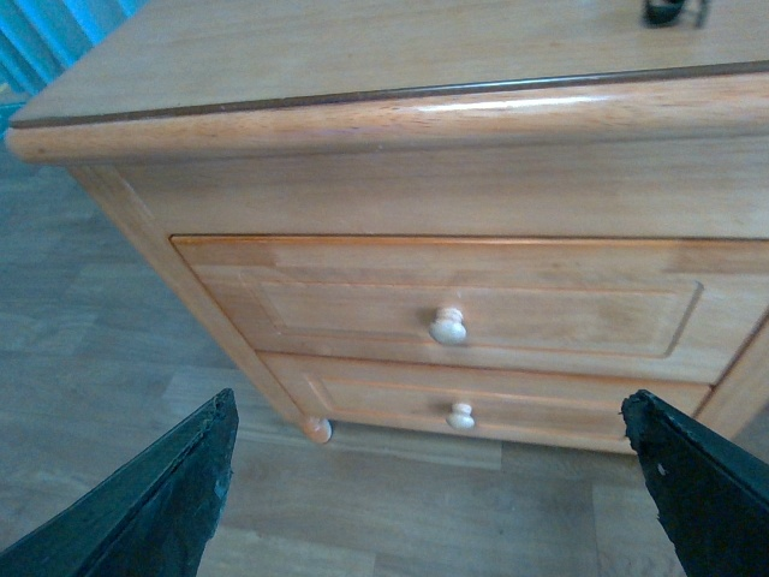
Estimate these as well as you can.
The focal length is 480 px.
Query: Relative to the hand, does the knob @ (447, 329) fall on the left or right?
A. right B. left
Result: A. right
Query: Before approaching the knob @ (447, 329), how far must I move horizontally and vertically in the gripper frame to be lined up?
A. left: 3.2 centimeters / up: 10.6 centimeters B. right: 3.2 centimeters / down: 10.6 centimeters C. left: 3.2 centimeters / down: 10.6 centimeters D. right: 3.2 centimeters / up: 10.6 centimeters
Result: B. right: 3.2 centimeters / down: 10.6 centimeters
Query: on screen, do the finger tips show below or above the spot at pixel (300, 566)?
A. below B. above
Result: B. above
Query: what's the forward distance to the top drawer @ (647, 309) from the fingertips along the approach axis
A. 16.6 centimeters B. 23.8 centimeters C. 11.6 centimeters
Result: A. 16.6 centimeters
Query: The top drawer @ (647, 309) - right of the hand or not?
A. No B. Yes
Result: B. Yes
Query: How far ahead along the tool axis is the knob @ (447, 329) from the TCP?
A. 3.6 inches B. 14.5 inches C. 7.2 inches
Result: C. 7.2 inches
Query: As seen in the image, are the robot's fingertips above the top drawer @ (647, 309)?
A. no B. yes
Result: A. no
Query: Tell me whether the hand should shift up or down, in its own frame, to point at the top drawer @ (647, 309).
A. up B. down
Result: B. down
